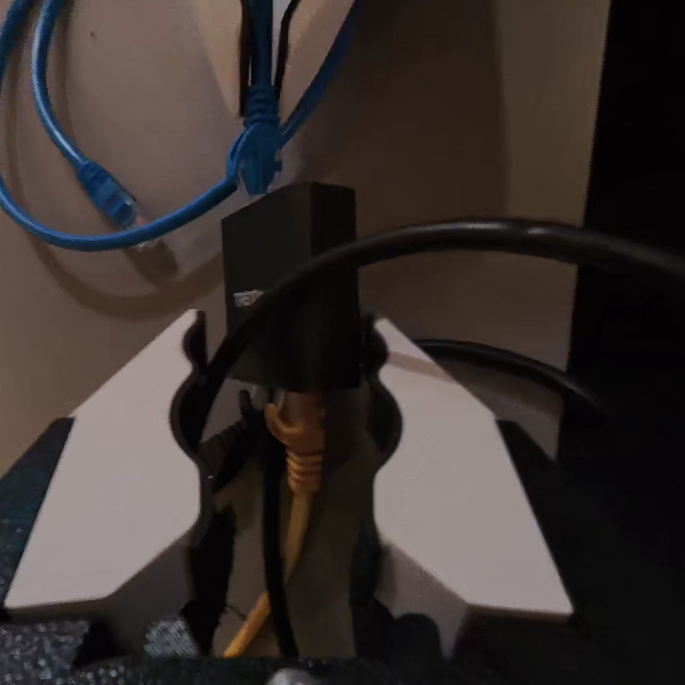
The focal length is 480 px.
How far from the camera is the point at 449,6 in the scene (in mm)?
161

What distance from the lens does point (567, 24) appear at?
151 mm

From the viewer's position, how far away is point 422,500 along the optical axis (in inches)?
3.04

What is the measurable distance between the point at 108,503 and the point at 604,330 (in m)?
0.178

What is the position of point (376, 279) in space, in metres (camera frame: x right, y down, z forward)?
(0.009, -0.020, 0.160)

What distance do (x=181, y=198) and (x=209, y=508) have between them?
0.146 metres

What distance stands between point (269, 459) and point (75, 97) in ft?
0.599

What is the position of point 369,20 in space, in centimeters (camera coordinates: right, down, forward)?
(0.7, -10.7, 16.9)

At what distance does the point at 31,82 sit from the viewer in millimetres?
215

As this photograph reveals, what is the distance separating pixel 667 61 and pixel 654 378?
111 mm

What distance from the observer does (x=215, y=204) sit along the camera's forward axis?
16.6cm

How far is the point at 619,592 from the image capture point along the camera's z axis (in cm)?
6.7

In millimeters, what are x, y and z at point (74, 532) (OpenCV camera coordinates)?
(-40, 28, 65)

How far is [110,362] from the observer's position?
0.189m

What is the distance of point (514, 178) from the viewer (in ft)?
0.495

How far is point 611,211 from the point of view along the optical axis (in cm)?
19.2
